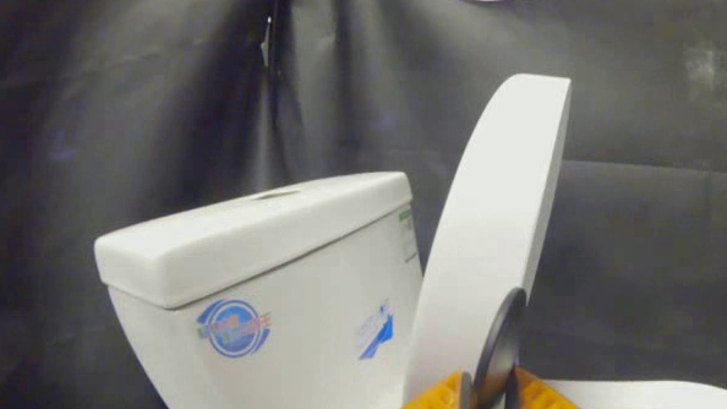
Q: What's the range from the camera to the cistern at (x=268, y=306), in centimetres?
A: 26.1
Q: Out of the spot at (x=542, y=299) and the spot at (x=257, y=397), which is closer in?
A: spot at (x=257, y=397)
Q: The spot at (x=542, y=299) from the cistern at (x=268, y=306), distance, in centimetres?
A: 58.4
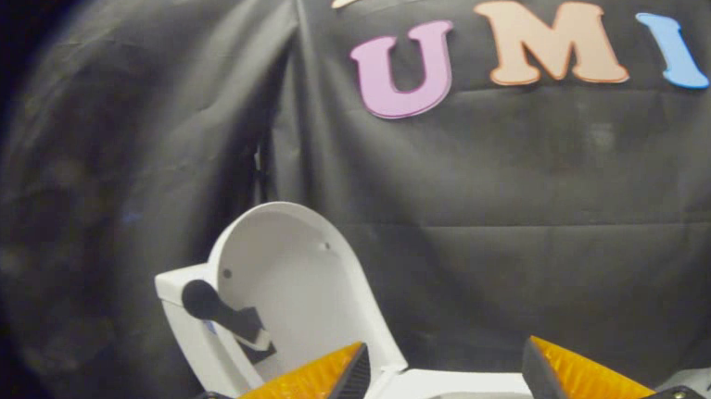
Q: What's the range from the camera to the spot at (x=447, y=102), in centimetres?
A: 74.6
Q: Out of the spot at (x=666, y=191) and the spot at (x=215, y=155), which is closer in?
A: spot at (x=666, y=191)
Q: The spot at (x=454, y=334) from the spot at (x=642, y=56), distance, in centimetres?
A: 103.7
